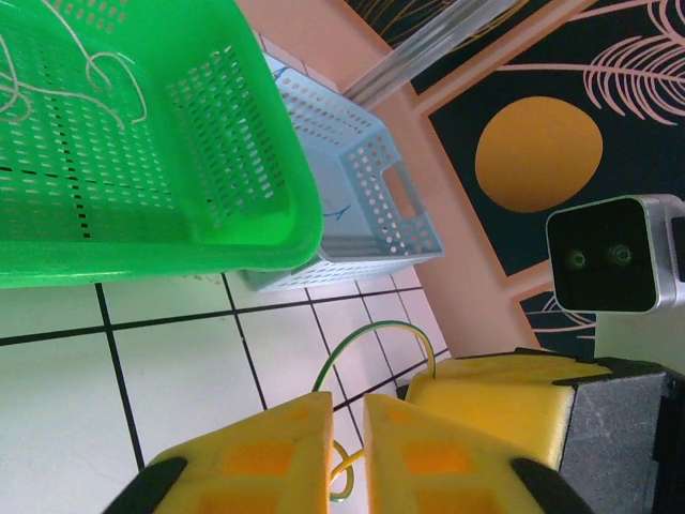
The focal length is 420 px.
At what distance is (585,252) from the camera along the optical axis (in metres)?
0.162

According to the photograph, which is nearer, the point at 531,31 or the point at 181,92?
the point at 181,92

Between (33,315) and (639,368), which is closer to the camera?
(639,368)

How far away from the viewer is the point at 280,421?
0.251 ft

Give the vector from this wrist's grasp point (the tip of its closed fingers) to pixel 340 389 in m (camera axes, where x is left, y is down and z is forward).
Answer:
(0.001, 0.086, 0.299)

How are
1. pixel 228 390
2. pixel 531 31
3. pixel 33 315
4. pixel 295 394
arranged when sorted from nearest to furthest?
pixel 33 315
pixel 228 390
pixel 295 394
pixel 531 31

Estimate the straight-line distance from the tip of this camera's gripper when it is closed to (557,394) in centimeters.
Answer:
5.3

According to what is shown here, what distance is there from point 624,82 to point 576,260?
22.45 inches

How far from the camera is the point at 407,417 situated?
78 mm

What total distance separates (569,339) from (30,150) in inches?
26.01

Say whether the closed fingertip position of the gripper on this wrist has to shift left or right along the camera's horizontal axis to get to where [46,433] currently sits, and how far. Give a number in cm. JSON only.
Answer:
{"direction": "left", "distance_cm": 14.2}

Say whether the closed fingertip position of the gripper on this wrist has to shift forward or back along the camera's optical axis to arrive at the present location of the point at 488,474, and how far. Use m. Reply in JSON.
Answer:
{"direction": "back", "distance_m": 0.033}

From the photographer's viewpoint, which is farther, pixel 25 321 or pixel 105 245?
pixel 25 321

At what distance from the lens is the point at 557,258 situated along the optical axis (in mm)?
173

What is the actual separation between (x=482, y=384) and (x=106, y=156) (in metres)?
0.288

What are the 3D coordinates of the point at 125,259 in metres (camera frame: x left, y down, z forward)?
(0.082, 0.000, 0.161)

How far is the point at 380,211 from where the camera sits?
58.9 cm

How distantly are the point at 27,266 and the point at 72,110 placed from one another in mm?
201

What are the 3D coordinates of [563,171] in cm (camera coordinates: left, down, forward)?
(-33.1, -13.0, 62.4)

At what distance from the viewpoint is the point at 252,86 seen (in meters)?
0.323

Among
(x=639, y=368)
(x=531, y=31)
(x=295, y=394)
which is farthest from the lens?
(x=531, y=31)

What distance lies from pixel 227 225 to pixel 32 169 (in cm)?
12.5

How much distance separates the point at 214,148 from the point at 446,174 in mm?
479

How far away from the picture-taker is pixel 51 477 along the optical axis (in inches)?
7.68

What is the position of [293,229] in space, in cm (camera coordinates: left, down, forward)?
(3.1, -2.0, 28.2)

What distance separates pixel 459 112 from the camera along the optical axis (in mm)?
707

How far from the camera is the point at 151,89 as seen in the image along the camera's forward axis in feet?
1.142
